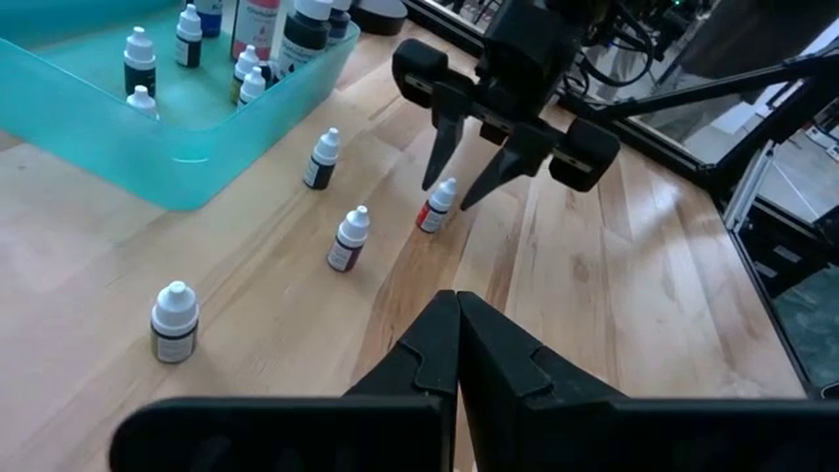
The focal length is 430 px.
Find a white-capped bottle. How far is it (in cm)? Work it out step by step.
Position in the image: (438, 203)
Endpoints: (422, 230), (454, 179)
Span in pixels = √((454 - 422)² + (230 - 179)²) = 60 px
True span ≈ 4.8 cm
Depth = focal length × true span / span in pixels = 430 × 4.8 / 60 = 34.4 cm
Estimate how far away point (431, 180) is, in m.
0.344
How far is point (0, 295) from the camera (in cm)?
19.0
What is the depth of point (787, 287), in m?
0.717
